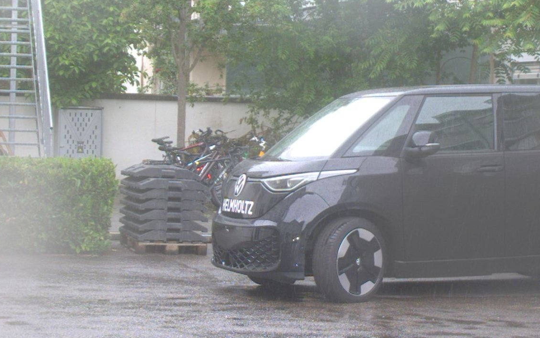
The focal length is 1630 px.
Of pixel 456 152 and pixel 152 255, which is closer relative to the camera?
pixel 456 152

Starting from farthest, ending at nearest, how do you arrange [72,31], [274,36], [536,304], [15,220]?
[72,31]
[274,36]
[15,220]
[536,304]

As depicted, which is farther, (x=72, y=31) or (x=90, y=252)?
(x=72, y=31)

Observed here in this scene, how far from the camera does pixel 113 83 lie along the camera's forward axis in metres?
30.1

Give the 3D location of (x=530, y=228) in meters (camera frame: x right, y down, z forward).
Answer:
(2.28, 0.51, 14.36)

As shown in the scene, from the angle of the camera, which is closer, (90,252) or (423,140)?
(423,140)

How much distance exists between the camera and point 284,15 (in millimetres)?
26819

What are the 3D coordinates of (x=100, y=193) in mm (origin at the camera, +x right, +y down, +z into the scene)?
(-1829, 265, 17526)

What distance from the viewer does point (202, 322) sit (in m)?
11.9

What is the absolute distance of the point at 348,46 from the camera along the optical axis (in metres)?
27.1

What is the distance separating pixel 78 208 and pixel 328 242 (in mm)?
4132

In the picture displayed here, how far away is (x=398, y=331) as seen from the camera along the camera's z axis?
38.6 feet

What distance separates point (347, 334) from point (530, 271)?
3591 millimetres

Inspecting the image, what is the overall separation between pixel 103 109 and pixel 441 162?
16804 millimetres

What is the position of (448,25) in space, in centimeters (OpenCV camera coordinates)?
(269, -215, 2470)

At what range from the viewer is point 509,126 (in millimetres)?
14475

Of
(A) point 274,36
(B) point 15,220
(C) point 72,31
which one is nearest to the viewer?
(B) point 15,220

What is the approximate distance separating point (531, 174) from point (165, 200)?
506cm

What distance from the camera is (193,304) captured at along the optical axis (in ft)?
41.7

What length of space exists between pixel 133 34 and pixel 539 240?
664 inches

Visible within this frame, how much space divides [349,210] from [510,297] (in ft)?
5.18

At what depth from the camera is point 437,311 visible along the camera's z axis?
13.1m

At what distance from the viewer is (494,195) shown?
14.3m
